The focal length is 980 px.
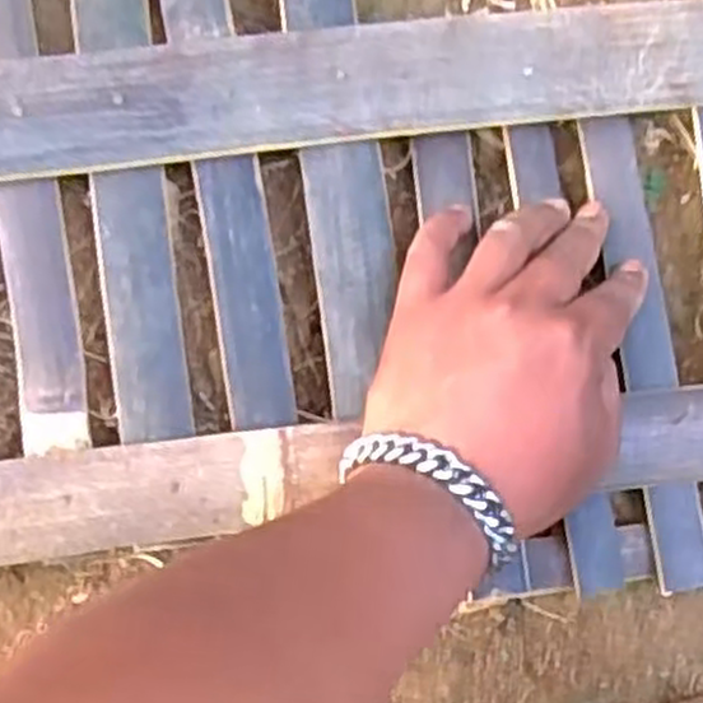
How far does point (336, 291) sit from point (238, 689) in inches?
9.03

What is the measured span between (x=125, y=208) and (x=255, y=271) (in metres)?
0.059

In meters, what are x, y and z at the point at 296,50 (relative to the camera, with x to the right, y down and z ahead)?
(-0.022, -0.122, 0.418)

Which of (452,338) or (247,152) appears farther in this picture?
(247,152)

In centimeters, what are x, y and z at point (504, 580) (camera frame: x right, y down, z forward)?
(6.5, 9.8, 40.9)

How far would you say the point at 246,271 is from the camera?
420 millimetres

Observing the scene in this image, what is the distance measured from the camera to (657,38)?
0.423 m

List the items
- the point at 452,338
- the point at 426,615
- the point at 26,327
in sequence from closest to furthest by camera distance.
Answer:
the point at 426,615, the point at 452,338, the point at 26,327

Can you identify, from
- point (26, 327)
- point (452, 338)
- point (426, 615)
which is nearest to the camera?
point (426, 615)

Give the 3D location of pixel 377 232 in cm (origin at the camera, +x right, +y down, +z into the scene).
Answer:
(1.2, -5.0, 42.4)

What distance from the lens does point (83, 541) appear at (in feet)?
1.313

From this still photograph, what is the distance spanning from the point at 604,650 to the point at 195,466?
0.201m

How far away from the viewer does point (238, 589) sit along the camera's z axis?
250mm

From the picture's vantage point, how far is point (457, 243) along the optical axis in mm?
414

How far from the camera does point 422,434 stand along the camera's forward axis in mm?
368

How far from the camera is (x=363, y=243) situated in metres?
0.423

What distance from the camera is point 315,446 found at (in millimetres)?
405

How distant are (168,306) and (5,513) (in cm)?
10.5

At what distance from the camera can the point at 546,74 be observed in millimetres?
420

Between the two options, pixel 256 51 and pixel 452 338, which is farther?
pixel 256 51

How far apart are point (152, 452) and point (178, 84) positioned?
0.148 m

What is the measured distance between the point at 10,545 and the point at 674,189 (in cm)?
33.0
